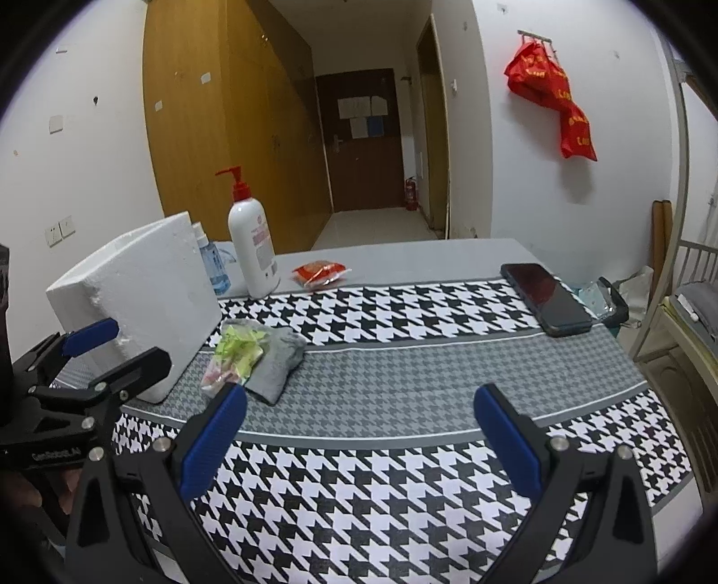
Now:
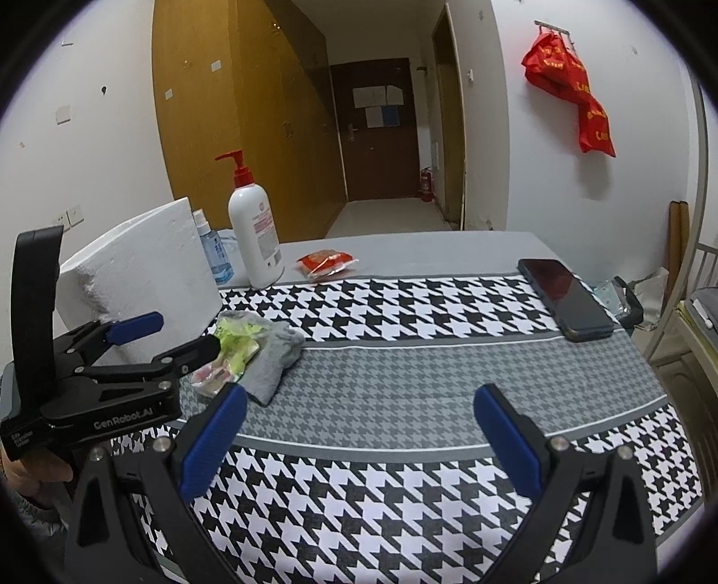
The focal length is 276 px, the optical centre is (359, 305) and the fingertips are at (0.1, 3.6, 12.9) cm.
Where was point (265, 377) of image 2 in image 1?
[273, 377]
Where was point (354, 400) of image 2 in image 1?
[356, 396]
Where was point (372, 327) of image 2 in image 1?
[367, 330]
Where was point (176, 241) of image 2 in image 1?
[178, 255]
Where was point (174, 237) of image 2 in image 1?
[176, 251]
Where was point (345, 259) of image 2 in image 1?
[338, 269]
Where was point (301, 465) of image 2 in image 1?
[311, 455]
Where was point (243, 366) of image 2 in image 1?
[250, 369]
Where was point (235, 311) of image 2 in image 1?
[237, 320]
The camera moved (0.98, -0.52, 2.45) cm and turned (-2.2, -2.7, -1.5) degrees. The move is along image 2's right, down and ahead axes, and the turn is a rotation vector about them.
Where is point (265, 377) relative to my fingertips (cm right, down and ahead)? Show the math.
In image 1: (273, 377)
Lens distortion: small
With the camera's turn undone = (273, 377) rotated by (2.2, 2.7, 1.5) degrees = (286, 363)
Shift in x = 286 - 265 = 21 px
Pixels from centre = 286 - 359 = -73 px
Depth = (focal length * move right - pixels from centre * move ahead) / shift = (276 * 0.98 - (-73) * 2.45) / 21 = (270.48 - (-178.85)) / 21 = 449.33 / 21 = 21.4 cm
Right of the camera: about -7.8 cm
Down from the camera: about 5.9 cm
From the fingertips = (right, down, depth) - fingertips = (-7.8, 5.9, 21.4) - (0.1, 3.6, 12.9) = (-7.9, 2.3, 8.5) cm
If I closed now, would that point be between the fingertips? no
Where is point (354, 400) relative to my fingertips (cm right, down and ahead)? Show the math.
In image 1: (356, 396)
Lens distortion: small
With the camera's turn undone = (356, 396) rotated by (2.2, 2.7, 1.5) degrees = (367, 384)
Shift in y = 384 - 400 = -16 px
Pixels from centre = 384 - 305 = 79 px
Depth = (focal length * move down - pixels from centre * move ahead) / shift = (276 * (-0.52) - 79 * 2.45) / (-16) = (-143.52 - 193.55) / (-16) = -337.07 / (-16) = 21.1 cm
Right of the camera: about -0.4 cm
Down from the camera: about 7.6 cm
From the fingertips = (right, down, depth) - fingertips = (-0.4, 7.6, 21.1) - (0.1, 3.6, 12.9) = (-0.5, 4.0, 8.2) cm
If I closed now, would that point be between the fingertips? no
